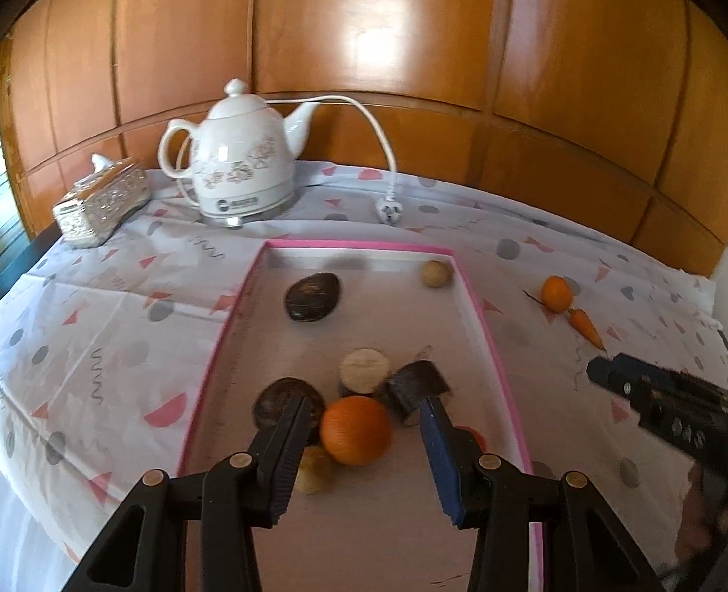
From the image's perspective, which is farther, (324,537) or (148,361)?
(148,361)

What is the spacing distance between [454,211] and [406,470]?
1.218 feet

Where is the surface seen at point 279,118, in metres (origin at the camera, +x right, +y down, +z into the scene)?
(-0.109, -0.235, 0.340)

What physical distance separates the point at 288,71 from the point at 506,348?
19.68 inches

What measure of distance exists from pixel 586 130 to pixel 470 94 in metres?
0.209

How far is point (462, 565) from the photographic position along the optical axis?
10.8 cm

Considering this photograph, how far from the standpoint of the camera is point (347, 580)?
0.103 meters

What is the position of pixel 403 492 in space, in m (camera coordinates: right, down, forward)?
(0.022, 0.110, 0.144)

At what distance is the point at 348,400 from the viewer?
6.02 inches

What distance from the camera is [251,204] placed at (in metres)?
0.362

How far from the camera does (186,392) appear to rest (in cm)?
18.3

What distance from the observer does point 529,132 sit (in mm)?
388

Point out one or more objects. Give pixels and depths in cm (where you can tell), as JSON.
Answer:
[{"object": "white electric kettle", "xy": [240, 170], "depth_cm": 32.6}, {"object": "small tan ball", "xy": [436, 273], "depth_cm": 27.3}, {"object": "silver tissue box", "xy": [102, 203]}, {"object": "red tomato", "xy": [479, 439]}, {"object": "pink-rimmed tray", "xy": [356, 245], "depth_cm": 28.8}, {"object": "pale cut round", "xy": [364, 371], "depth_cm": 17.9}]

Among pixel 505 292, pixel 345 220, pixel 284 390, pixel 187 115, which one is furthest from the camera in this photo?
pixel 187 115

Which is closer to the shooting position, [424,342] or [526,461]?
[526,461]

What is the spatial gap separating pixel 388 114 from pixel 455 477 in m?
0.484

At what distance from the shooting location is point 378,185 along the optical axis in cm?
44.9

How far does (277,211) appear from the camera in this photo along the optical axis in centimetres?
39.4
